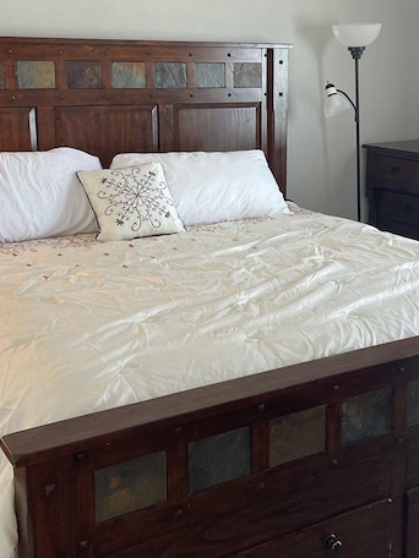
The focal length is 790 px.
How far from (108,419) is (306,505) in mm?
584

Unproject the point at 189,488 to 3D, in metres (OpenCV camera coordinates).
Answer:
(-0.04, 0.46, 1.77)

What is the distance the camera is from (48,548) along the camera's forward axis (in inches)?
63.3

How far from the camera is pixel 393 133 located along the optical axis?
4.66 metres

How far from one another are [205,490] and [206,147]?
2426 mm

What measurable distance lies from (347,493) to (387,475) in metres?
0.13

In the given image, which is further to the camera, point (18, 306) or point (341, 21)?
point (341, 21)

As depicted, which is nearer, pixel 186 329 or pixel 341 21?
pixel 186 329

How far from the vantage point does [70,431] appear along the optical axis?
1.61 meters

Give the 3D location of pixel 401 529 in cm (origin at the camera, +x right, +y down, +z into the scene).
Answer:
(51, 66, 210)

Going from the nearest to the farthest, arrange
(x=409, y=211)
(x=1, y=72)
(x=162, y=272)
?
(x=162, y=272) < (x=1, y=72) < (x=409, y=211)

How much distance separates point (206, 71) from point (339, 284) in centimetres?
183

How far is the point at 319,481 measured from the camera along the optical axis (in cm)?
194

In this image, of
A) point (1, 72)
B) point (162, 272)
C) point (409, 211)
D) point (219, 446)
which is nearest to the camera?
point (219, 446)

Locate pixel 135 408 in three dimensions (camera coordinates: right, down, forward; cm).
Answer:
(-15, 27, 170)

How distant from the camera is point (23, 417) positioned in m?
1.78

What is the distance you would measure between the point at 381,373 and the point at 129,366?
62cm

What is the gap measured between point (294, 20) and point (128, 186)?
159cm

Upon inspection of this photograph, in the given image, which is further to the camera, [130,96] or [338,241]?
[130,96]

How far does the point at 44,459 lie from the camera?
1.55 meters

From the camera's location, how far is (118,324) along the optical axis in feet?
6.90

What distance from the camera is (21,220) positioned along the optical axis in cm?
316

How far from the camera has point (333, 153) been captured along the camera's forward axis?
448cm
